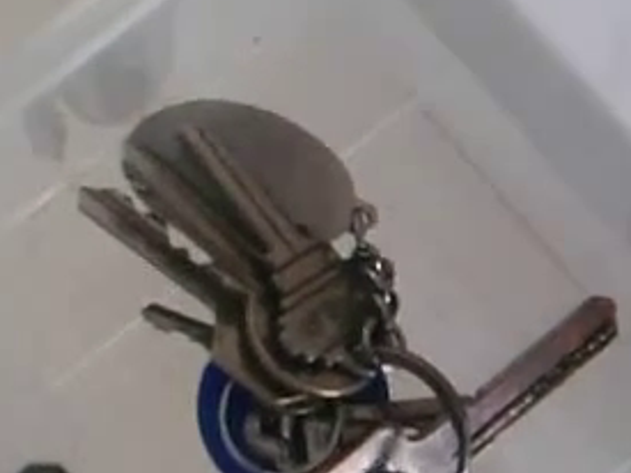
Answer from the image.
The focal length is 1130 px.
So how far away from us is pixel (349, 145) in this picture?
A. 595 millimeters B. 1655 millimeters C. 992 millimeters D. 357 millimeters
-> D
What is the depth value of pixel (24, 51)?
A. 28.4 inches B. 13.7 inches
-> B
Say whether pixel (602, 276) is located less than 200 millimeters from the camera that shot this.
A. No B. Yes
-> A
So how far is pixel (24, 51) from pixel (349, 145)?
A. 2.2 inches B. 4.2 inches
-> B
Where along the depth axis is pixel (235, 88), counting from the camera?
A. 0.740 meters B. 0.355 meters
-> B
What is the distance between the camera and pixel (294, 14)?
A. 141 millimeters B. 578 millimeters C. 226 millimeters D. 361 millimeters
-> D
